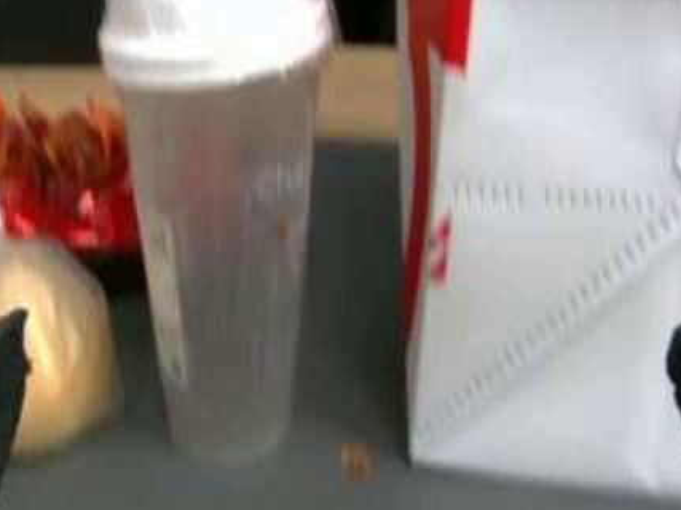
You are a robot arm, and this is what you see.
Question: How far is the surface at (549, 459) from where the picture was taken (centimeters)?
Answer: 33.6 cm

Question: Which would the camera see as farther away: the surface at (527, 233) or the surface at (361, 321)?
Answer: The surface at (361, 321)

Question: Depth to the surface at (448, 477), please. Give it in centimeters.
Answer: 33.9 cm

Question: Which object, the surface at (555, 43) or the surface at (324, 324), has more distance to the camera?
Answer: The surface at (324, 324)

Question: Let me know the depth of the surface at (440, 400). Give it in centimeters.
Answer: 33.3 cm

Question: How far from the surface at (324, 324) is the surface at (549, 459) (centimeters)?
Answer: 14.2 cm

